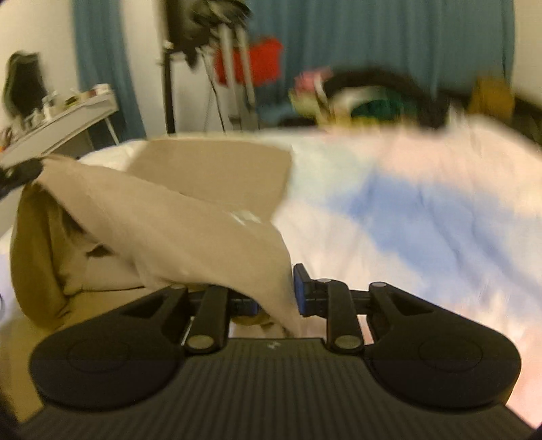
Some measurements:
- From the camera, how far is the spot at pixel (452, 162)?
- 37 cm.
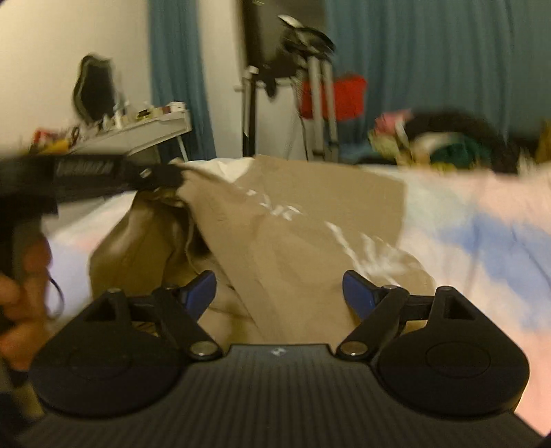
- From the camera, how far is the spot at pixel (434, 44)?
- 100 cm.
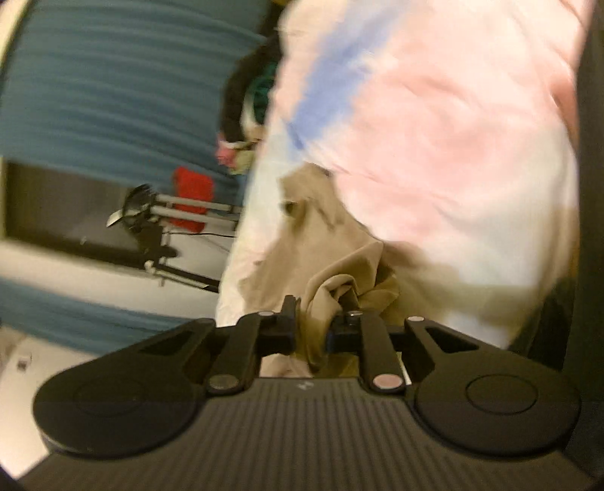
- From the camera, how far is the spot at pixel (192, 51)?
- 131 cm.
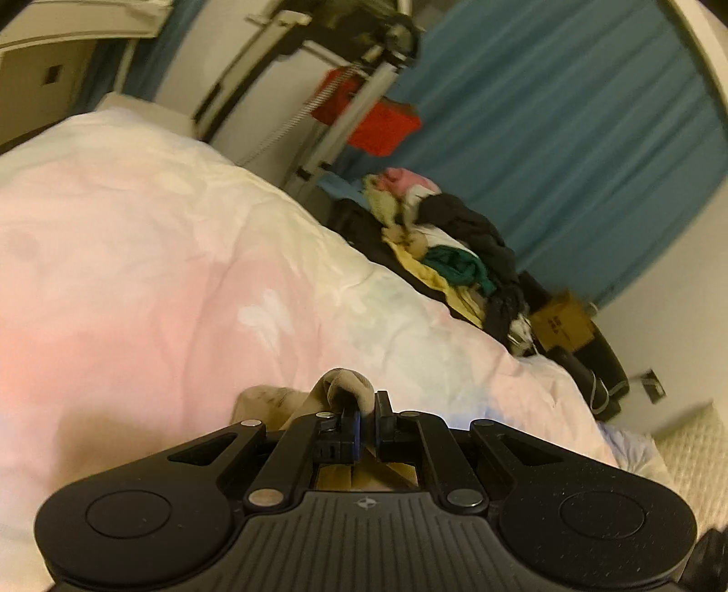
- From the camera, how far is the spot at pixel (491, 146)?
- 127 cm.
